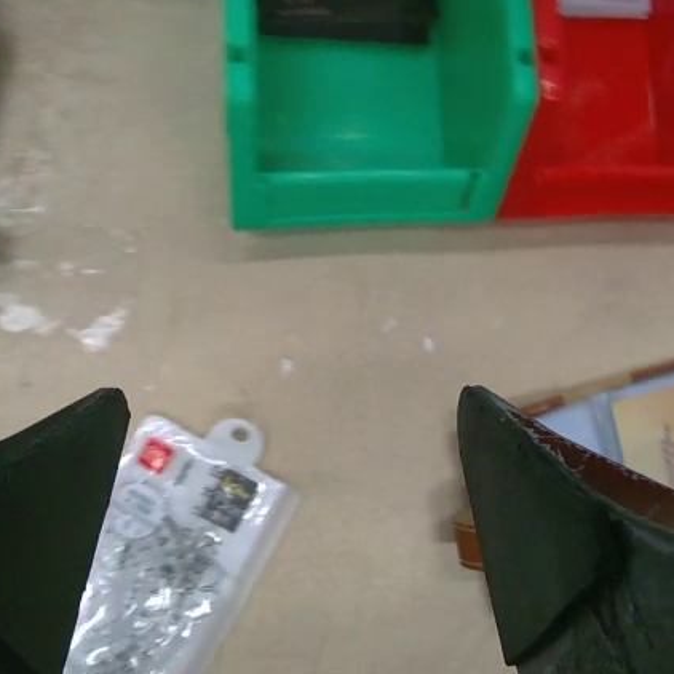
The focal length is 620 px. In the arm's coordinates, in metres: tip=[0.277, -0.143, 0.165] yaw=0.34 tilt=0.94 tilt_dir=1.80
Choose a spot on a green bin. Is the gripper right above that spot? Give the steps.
Green bin: pixel (345, 131)
Where the gripper would land: (258, 379)
Error right in the image ≈ 0.042 m
Error up in the image ≈ 0.121 m
Image right, in the arm's axes = (cos(yaw), sin(yaw)) = (cos(0.34), sin(0.34)) = (0.943, 0.333)
Image up, in the arm's axes = (-sin(yaw), cos(yaw)) = (-0.333, 0.943)
Move = error right × image right + error up × image up = 0.042 × (0.943, 0.333) + 0.121 × (-0.333, 0.943) = (-0.001, 0.128) m
Target = tip + move = (0.277, -0.143) + (-0.001, 0.128) = (0.276, -0.015) m
Distance to move = √((-0.001)² + 0.128²) = 0.128 m
Lined up (within 0.02 m)? 0.128 ≥ 0.02, so no
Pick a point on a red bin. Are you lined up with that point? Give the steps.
Red bin: pixel (665, 114)
Where the gripper would land: (258, 379)
Error right in the image ≈ 0.213 m
Error up in the image ≈ 0.138 m
Image right, in the arm's axes = (cos(yaw), sin(yaw)) = (cos(0.34), sin(0.34)) = (0.943, 0.333)
Image up, in the arm's axes = (-sin(yaw), cos(yaw)) = (-0.333, 0.943)
Move = error right × image right + error up × image up = 0.213 × (0.943, 0.333) + 0.138 × (-0.333, 0.943) = (0.155, 0.201) m
Target = tip + move = (0.277, -0.143) + (0.155, 0.201) = (0.432, 0.058) m
Distance to move = √(0.155² + 0.201²) = 0.254 m
Lined up (within 0.02 m)? 0.254 ≥ 0.02, so no
